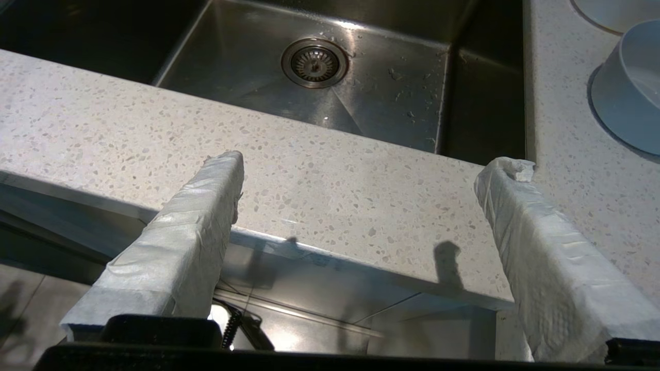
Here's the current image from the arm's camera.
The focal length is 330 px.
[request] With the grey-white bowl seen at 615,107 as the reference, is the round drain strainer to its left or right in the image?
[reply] left
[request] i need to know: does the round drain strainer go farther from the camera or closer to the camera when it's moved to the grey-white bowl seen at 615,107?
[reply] closer
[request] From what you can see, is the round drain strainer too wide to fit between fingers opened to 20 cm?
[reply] No
